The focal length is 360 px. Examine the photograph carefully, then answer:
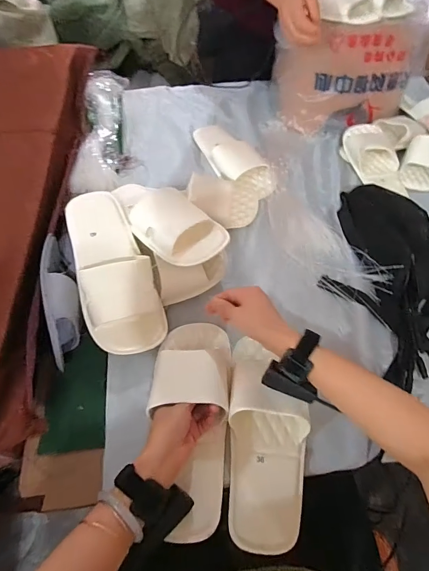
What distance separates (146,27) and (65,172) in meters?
1.494

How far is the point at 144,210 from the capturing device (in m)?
0.554

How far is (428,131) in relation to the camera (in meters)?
0.806

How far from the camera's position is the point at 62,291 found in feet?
1.769

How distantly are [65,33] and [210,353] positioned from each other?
92.28 inches

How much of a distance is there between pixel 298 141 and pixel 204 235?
0.426 metres

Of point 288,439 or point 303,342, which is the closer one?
point 303,342

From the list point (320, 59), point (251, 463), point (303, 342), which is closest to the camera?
point (303, 342)

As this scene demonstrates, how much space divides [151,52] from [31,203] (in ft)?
5.401

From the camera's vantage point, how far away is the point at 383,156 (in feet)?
2.526

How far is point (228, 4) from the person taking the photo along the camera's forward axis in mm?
967

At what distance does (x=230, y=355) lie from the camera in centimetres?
54.5

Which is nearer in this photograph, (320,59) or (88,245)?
(88,245)

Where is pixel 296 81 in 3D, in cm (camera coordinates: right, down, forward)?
(18.6, -46.1, 80.1)

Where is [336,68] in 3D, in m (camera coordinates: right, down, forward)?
(0.258, -0.458, 0.743)

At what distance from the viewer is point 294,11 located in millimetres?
643

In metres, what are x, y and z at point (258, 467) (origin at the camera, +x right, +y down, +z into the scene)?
(0.059, 0.237, 0.470)

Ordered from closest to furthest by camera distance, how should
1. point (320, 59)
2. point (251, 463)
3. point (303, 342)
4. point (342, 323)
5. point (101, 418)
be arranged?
point (303, 342)
point (251, 463)
point (101, 418)
point (342, 323)
point (320, 59)

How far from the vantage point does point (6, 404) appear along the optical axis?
17.90 inches

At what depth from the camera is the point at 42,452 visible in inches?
20.06

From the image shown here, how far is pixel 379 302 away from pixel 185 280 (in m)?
0.323

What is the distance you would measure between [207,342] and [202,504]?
8.30 inches

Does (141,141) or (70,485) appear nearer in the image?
(70,485)
